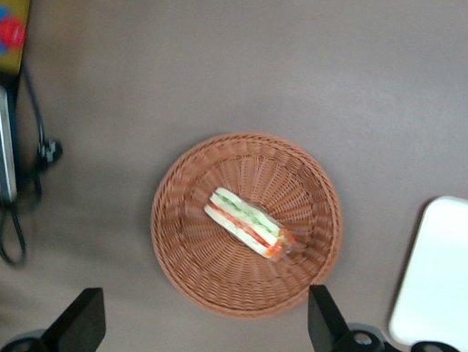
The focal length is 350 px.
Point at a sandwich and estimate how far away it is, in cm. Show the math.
Position in the image: (248, 222)
Edges: (239, 239), (260, 211)
Size in pixels = sqrt((260 - 239)**2 + (239 - 211)**2) = 35 px
Physical size ~ 5.0 cm
Distance from the camera = focal length * physical size / size in pixels = 350 * 5.0 / 35 = 50.0 cm
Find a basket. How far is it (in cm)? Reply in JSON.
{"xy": [185, 260], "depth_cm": 57.6}
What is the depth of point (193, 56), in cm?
56.1
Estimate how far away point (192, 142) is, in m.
0.578
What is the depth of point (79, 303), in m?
0.129
